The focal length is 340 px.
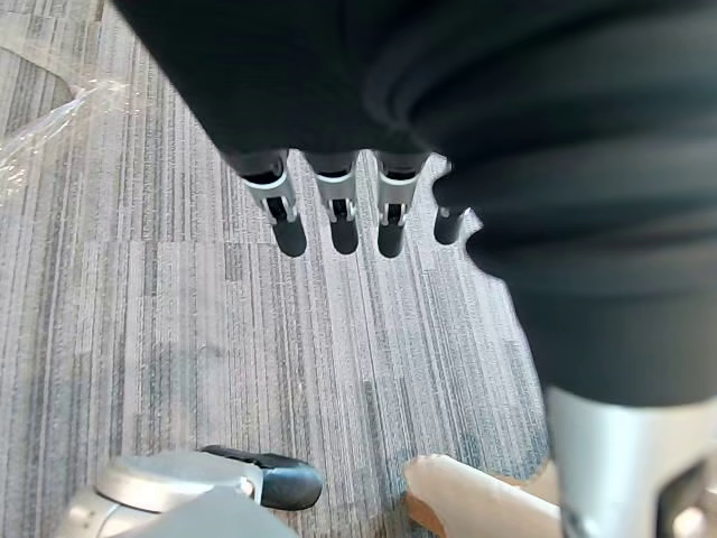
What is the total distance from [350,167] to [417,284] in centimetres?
56.2

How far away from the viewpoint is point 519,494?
0.38 meters

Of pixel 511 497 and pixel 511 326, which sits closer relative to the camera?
pixel 511 497

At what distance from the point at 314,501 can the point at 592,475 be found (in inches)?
18.92

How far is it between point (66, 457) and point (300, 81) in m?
0.58

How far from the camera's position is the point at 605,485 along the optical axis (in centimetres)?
7.6

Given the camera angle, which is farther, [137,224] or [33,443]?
[137,224]

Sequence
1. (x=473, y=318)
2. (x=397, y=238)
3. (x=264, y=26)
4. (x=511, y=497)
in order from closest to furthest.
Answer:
(x=264, y=26), (x=397, y=238), (x=511, y=497), (x=473, y=318)

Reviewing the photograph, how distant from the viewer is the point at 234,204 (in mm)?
602

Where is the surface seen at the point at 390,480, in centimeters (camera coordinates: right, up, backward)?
(3.7, -32.4, -54.8)

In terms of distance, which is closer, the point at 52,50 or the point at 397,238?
the point at 397,238

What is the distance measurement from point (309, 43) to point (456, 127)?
0.03 meters

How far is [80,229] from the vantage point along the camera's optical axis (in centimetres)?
51.2

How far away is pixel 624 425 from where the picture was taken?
0.227 ft

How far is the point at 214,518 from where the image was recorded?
210 millimetres

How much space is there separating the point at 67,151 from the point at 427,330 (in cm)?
67.4

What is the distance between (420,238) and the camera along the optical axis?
0.71 metres

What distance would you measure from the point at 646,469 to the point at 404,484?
565mm

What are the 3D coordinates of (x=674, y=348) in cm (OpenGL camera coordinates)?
(5.5, -1.2, -6.0)

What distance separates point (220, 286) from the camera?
0.55 m

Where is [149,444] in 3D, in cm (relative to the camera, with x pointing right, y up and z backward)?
(-29.5, -22.3, -46.0)

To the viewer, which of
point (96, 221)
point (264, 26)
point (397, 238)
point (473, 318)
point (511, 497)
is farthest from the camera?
point (473, 318)

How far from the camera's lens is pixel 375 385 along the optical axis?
1.925 feet
